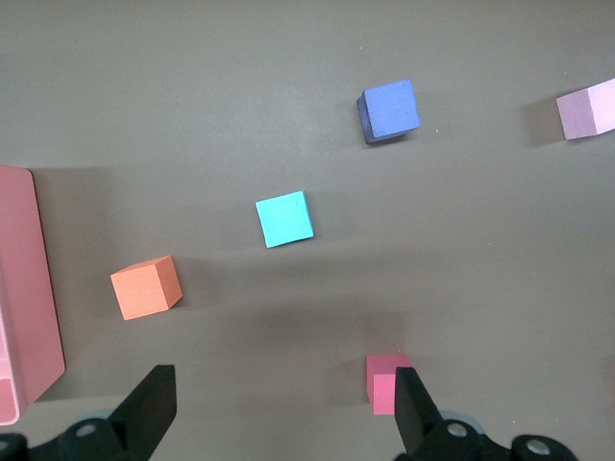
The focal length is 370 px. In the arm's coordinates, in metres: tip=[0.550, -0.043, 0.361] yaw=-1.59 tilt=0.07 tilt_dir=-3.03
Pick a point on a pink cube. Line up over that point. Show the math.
Pink cube: at (381, 365)
Where the gripper would land: (300, 237)
Offset right in the picture ≈ 0.109 m
Offset up in the picture ≈ -0.181 m
Picture right, in the arm's axes = (cos(yaw), sin(yaw)) = (cos(-1.59), sin(-1.59)) = (-0.019, -1.000)
Picture up, in the arm's axes = (-sin(yaw), cos(yaw)) = (1.000, -0.019)
Move = offset right × picture right + offset up × picture up = 0.109 × (-0.019, -1.000) + (-0.181) × (1.000, -0.019) = (-0.183, -0.106) m
Target = tip + move = (0.550, -0.043) + (-0.183, -0.106) = (0.367, -0.149) m
Length of the move = √((-0.183)² + (-0.106)²) = 0.211 m
Lined up already (within 0.02 m)? 0.211 ≥ 0.02, so no
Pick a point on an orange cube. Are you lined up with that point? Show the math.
Orange cube: at (146, 287)
Where the gripper would land: (300, 237)
Offset right in the picture ≈ -0.197 m
Offset up in the picture ≈ -0.049 m
Picture right, in the arm's axes = (cos(yaw), sin(yaw)) = (cos(-1.59), sin(-1.59)) = (-0.019, -1.000)
Picture up, in the arm's axes = (-sin(yaw), cos(yaw)) = (1.000, -0.019)
Move = offset right × picture right + offset up × picture up = -0.197 × (-0.019, -1.000) + (-0.049) × (1.000, -0.019) = (-0.045, 0.198) m
Target = tip + move = (0.550, -0.043) + (-0.045, 0.198) = (0.505, 0.155) m
Length of the move = √((-0.045)² + 0.198²) = 0.203 m
Lined up (within 0.02 m)? 0.203 ≥ 0.02, so no
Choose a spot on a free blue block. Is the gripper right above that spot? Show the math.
Free blue block: at (387, 106)
Where the gripper would land: (300, 237)
Offset right in the picture ≈ 0.110 m
Offset up in the picture ≈ 0.168 m
Picture right, in the arm's axes = (cos(yaw), sin(yaw)) = (cos(-1.59), sin(-1.59)) = (-0.019, -1.000)
Picture up, in the arm's axes = (-sin(yaw), cos(yaw)) = (1.000, -0.019)
Move = offset right × picture right + offset up × picture up = 0.110 × (-0.019, -1.000) + 0.168 × (1.000, -0.019) = (0.166, -0.113) m
Target = tip + move = (0.550, -0.043) + (0.166, -0.113) = (0.716, -0.156) m
Length of the move = √(0.166² + (-0.113)²) = 0.201 m
Lined up (within 0.02 m)? 0.201 ≥ 0.02, so no
